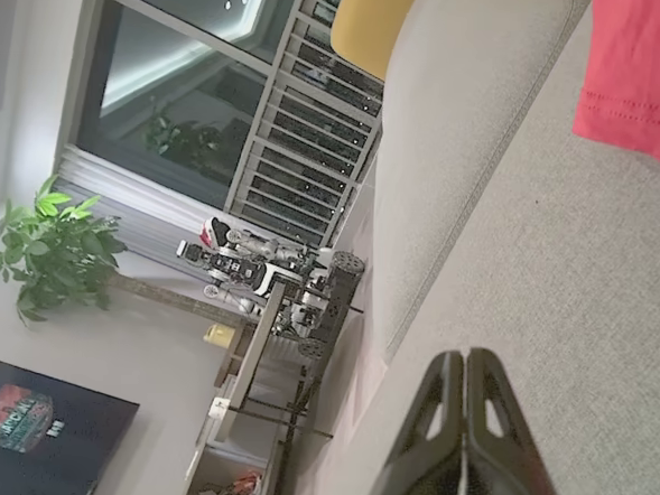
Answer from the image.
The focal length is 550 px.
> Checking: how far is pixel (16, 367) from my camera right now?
Approx. 3.28 metres
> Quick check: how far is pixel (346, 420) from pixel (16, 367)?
Approx. 1.94 metres
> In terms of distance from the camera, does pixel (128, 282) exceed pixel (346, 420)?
Yep
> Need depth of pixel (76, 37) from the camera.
Approx. 3.75 metres
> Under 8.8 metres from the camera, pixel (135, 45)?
Yep
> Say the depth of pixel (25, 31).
Approx. 3.77 metres
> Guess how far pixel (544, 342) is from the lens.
Approx. 0.25 metres
